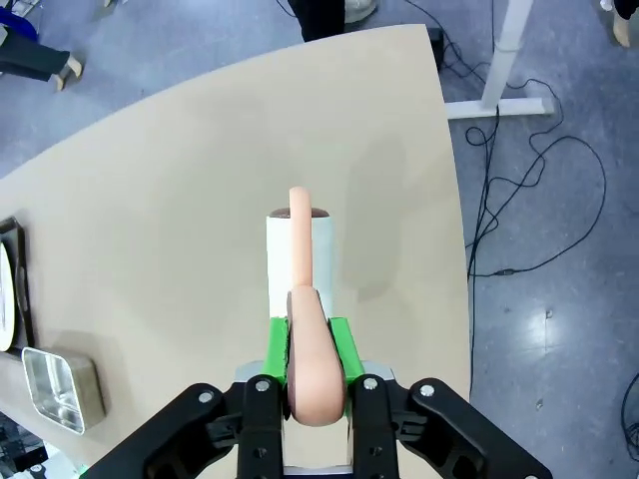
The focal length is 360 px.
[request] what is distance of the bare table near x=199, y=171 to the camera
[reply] 39.8 centimeters.
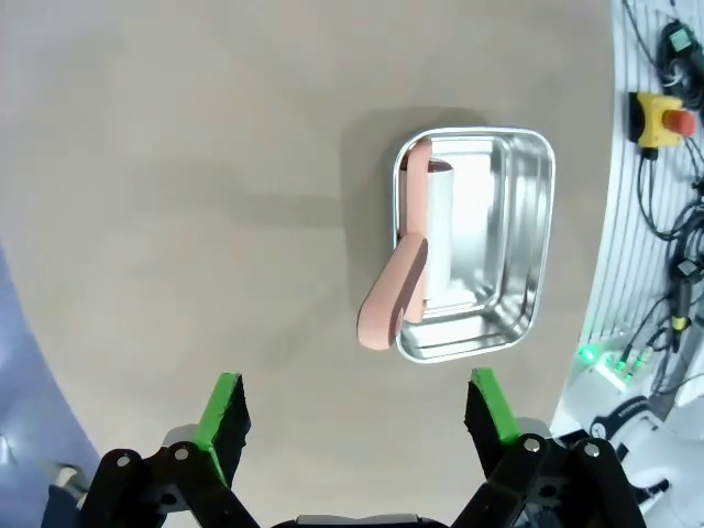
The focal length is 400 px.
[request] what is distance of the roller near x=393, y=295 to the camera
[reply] 19.2 centimeters.
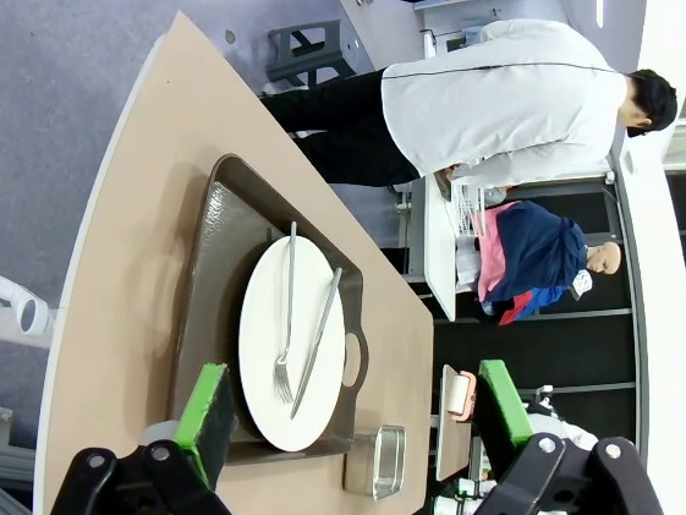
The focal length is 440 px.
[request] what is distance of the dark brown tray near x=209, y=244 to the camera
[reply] 40.9 centimeters.
